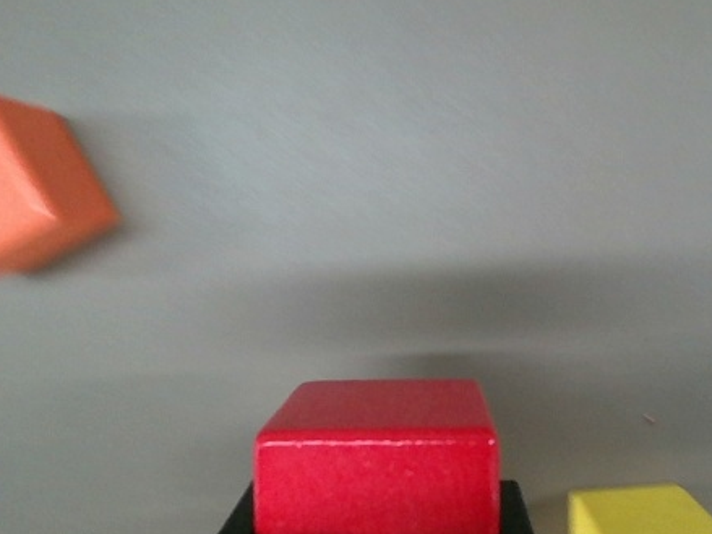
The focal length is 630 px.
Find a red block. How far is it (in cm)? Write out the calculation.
Location: (377, 474)
Edge pixels: (255, 518), (498, 518)
Apparent size = 498 − 255 = 243 px
Physical size ≈ 5.1 cm
Distance = focal length × physical size / apparent size = 630 × 5.1 / 243 = 13.2 cm
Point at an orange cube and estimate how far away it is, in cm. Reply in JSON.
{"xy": [2, 193], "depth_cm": 20.8}
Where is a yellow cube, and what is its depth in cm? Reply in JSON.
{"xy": [643, 531], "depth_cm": 23.4}
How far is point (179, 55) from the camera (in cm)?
25.1
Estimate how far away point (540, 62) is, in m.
0.257
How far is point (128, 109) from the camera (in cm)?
25.2
